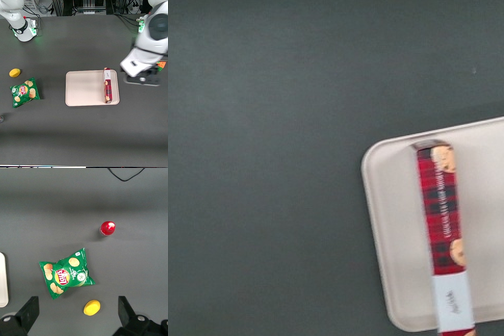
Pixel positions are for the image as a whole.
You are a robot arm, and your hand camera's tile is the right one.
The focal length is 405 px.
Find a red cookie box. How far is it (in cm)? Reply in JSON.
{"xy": [444, 238], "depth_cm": 44.6}
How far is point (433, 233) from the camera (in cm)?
44.6
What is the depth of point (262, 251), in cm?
55.9
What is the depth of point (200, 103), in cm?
52.2
